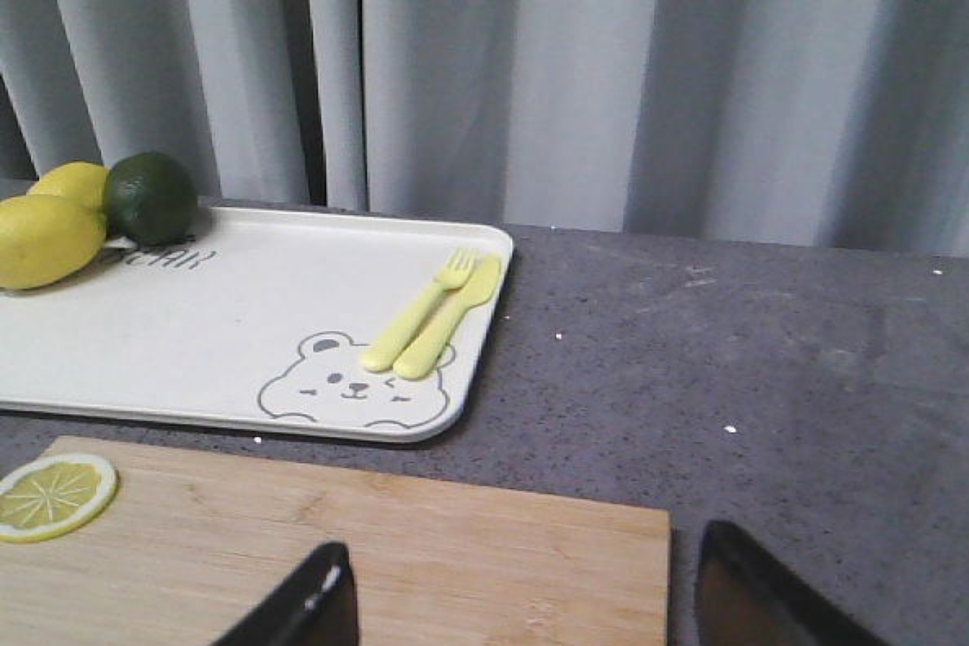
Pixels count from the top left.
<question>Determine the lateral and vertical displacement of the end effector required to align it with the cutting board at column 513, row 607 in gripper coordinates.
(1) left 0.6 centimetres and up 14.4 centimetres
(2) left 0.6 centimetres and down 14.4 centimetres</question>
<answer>2</answer>
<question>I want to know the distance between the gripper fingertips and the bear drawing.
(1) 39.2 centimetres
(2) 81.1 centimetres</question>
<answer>1</answer>
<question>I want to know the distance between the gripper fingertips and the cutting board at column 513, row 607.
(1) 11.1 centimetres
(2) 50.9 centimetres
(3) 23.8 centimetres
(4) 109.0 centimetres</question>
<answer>3</answer>
